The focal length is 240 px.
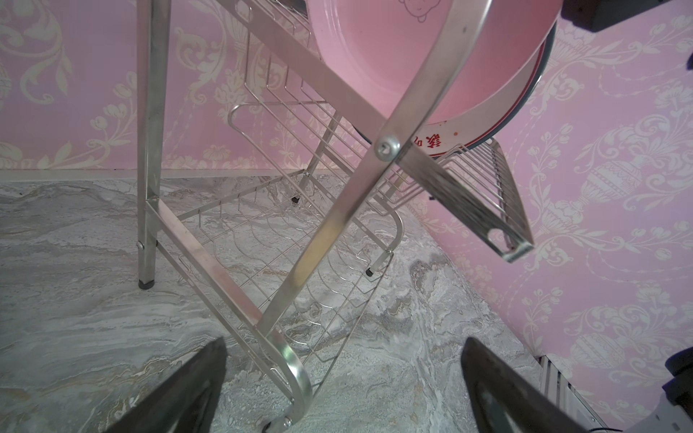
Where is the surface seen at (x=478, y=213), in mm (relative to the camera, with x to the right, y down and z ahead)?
(57, 0, 103)

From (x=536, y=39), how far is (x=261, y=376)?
415mm

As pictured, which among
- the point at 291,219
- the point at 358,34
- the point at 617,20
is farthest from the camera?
the point at 291,219

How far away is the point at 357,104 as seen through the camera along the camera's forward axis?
4.32 inches

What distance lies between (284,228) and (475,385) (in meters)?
0.442

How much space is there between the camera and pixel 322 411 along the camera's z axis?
0.319 m

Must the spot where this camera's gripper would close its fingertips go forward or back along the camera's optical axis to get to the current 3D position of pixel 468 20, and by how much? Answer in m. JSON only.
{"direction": "back", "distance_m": 0.021}

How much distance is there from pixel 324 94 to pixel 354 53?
155 mm

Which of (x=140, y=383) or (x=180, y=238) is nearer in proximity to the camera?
(x=180, y=238)

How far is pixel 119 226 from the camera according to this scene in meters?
0.341

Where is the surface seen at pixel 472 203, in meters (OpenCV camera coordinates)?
(0.055, -0.004, 0.103)

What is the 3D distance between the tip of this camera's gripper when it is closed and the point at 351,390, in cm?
32.4

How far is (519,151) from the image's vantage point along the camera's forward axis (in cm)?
66.7

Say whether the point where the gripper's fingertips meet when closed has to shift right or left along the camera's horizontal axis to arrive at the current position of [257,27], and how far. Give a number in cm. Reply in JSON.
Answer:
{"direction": "left", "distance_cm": 4.3}

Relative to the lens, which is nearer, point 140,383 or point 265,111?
point 140,383

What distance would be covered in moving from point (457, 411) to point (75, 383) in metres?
0.519

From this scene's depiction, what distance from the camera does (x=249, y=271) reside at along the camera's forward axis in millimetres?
395

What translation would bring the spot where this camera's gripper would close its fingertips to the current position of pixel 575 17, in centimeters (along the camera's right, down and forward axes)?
(12.0, -14.5, 3.0)

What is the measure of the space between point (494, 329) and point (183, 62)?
846 millimetres

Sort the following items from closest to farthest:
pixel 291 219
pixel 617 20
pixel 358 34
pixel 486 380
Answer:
pixel 486 380 < pixel 617 20 < pixel 358 34 < pixel 291 219

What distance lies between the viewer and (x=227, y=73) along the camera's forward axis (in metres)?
0.404

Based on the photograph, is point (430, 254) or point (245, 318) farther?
point (430, 254)

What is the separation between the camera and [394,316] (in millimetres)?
491

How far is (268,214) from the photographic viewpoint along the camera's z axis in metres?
0.497

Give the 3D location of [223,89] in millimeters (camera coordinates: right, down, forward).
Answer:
(-208, -200, 419)

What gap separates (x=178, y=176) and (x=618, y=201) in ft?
3.086

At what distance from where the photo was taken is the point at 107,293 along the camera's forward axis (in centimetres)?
28.6
